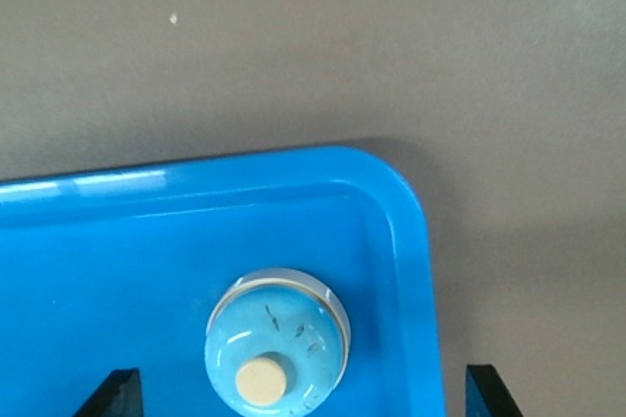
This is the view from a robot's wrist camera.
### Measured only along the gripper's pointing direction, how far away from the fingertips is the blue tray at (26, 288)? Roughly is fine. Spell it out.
One hundred two millimetres.

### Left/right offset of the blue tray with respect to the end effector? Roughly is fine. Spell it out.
Left one hundred forty millimetres.

